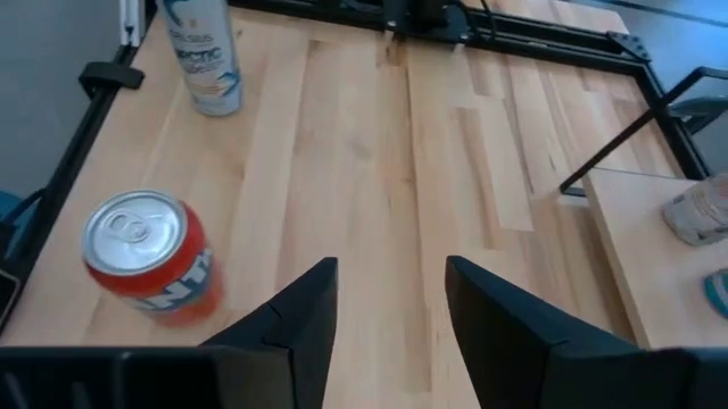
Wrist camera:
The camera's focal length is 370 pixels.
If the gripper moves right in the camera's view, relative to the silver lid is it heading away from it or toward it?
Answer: away from it
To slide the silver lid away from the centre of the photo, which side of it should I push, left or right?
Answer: right
